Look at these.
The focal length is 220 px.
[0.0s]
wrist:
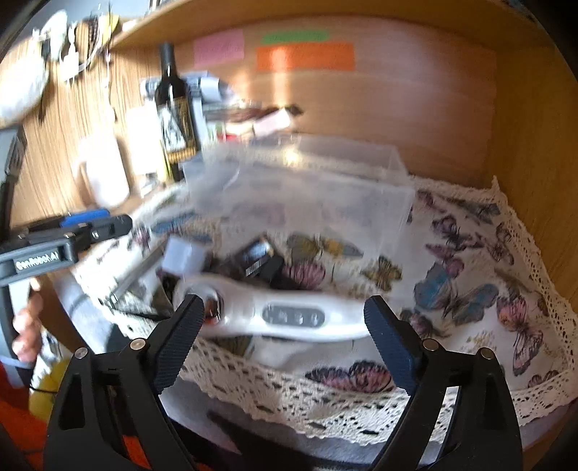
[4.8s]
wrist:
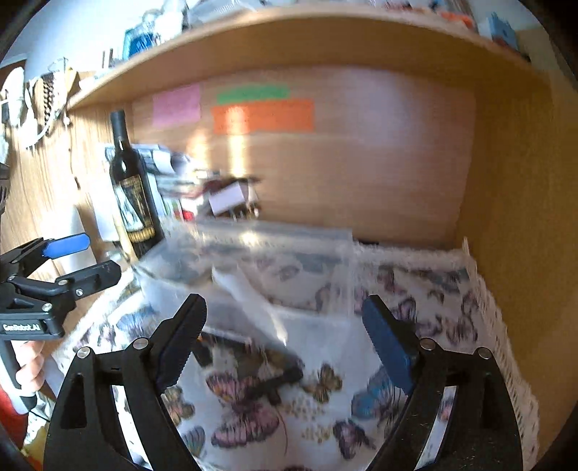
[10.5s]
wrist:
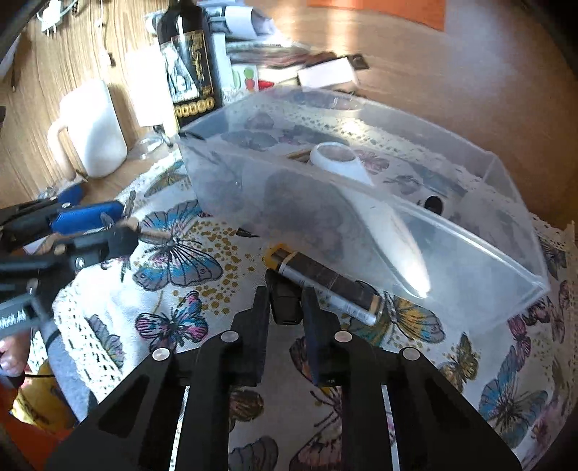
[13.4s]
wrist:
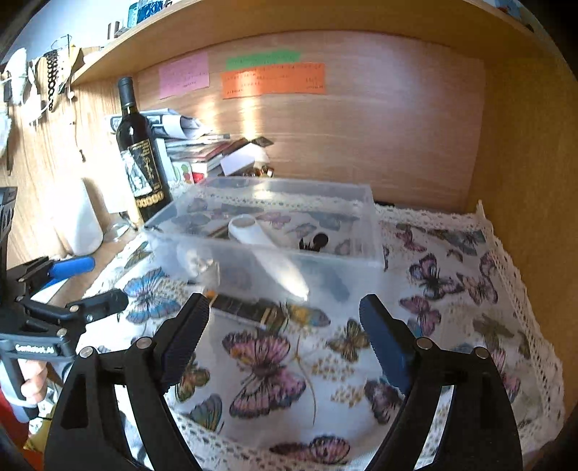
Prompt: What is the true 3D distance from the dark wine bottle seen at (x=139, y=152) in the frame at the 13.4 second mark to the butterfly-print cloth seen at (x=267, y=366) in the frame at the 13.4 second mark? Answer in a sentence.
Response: The dark wine bottle seen at (x=139, y=152) in the frame at the 13.4 second mark and the butterfly-print cloth seen at (x=267, y=366) in the frame at the 13.4 second mark are 35.8 cm apart.

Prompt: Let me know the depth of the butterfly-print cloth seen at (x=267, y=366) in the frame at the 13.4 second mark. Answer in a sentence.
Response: The camera sees the butterfly-print cloth seen at (x=267, y=366) in the frame at the 13.4 second mark at a depth of 17.0 cm.

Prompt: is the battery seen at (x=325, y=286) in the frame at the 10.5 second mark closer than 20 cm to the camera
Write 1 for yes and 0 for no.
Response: 1

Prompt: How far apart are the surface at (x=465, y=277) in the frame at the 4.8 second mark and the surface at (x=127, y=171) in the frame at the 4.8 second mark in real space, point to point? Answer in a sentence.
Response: The distance of the surface at (x=465, y=277) in the frame at the 4.8 second mark from the surface at (x=127, y=171) in the frame at the 4.8 second mark is about 60.0 cm.

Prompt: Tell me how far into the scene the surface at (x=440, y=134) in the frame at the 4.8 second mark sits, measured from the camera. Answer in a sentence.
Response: The surface at (x=440, y=134) in the frame at the 4.8 second mark appears at a camera distance of 29.5 cm.

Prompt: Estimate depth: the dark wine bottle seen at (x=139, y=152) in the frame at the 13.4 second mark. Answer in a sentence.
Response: The distance between the camera and the dark wine bottle seen at (x=139, y=152) in the frame at the 13.4 second mark comes out to 29.1 cm.

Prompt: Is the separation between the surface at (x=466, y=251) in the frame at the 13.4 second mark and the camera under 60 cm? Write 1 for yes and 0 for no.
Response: 1

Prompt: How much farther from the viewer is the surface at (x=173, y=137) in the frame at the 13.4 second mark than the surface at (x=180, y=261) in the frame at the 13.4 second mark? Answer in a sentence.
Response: The front-to-back separation from the surface at (x=180, y=261) in the frame at the 13.4 second mark back to the surface at (x=173, y=137) in the frame at the 13.4 second mark is 11.6 cm.

